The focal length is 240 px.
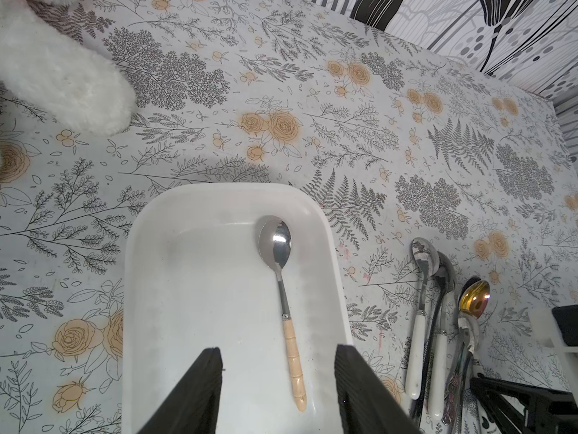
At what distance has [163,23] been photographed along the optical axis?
0.295m

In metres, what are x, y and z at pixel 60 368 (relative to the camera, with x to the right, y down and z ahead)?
(-0.180, 0.112, 0.181)

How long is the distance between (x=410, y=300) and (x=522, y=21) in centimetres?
50.0

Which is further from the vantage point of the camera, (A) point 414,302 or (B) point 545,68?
(B) point 545,68

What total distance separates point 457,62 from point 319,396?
0.604 m

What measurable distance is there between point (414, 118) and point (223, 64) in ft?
0.996

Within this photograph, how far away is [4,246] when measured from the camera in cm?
18.8

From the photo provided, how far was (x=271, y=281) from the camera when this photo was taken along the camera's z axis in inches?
9.95

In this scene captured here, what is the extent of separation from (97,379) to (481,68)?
757 mm

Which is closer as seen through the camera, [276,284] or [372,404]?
[372,404]

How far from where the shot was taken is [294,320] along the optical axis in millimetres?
249

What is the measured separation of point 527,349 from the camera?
0.352 metres

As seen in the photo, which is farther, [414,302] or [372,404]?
[414,302]

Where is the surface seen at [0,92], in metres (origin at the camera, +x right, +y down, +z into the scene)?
(-0.272, -0.110, 0.215)

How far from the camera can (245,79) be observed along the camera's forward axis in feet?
1.034

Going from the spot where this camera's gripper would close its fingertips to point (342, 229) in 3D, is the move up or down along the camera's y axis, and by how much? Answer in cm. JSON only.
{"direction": "up", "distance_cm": 3.7}

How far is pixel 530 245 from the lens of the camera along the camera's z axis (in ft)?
1.360

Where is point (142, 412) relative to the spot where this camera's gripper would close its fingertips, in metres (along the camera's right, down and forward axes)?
(-0.094, 0.073, 0.063)

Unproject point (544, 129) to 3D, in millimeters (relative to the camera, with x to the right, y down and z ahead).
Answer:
(523, -169, 532)

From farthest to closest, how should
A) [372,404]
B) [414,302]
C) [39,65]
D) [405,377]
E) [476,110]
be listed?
[476,110]
[414,302]
[405,377]
[39,65]
[372,404]

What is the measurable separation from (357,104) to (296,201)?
22.5cm

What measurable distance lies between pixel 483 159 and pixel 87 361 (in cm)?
58.7

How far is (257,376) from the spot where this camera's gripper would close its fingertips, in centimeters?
15.7

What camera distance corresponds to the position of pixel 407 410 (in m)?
0.270

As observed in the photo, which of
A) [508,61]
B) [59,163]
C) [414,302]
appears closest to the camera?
[59,163]

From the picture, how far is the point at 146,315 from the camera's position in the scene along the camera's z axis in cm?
18.4

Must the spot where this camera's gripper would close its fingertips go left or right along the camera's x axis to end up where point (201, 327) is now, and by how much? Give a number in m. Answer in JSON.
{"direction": "left", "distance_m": 0.075}
